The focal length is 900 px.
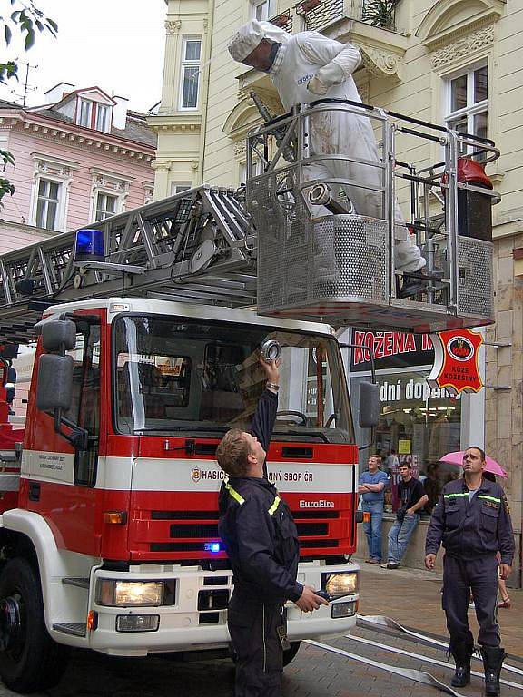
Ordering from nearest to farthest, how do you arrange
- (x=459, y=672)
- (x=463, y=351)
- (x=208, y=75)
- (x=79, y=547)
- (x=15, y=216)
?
(x=79, y=547)
(x=459, y=672)
(x=463, y=351)
(x=208, y=75)
(x=15, y=216)

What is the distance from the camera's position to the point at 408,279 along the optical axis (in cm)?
613

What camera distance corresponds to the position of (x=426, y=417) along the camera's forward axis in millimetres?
14352

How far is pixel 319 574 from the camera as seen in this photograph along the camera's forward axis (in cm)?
616

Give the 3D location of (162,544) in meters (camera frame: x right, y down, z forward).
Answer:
(-0.62, 1.22, 5.64)

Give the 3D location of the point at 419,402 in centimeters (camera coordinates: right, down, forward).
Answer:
(254, 87, 1445)

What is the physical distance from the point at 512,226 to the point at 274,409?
8.02 metres

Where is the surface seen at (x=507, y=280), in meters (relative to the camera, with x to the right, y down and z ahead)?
(3.57, -0.98, 13.09)

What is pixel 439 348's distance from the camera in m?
13.0

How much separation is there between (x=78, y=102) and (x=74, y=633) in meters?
32.3

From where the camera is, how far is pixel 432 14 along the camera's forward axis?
14828 mm

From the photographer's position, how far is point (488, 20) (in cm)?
1395

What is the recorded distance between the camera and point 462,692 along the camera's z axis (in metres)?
6.84

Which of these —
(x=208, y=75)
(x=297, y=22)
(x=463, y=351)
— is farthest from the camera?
(x=208, y=75)

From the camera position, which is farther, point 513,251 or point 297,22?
point 297,22

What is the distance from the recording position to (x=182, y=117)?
2152 cm

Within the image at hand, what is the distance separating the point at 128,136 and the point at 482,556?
31.7 m

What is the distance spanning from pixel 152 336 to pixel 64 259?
326 cm

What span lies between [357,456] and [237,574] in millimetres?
2402

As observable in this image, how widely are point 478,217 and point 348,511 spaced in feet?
7.60

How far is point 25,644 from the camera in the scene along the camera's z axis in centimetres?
607

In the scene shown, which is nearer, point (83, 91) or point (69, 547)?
point (69, 547)
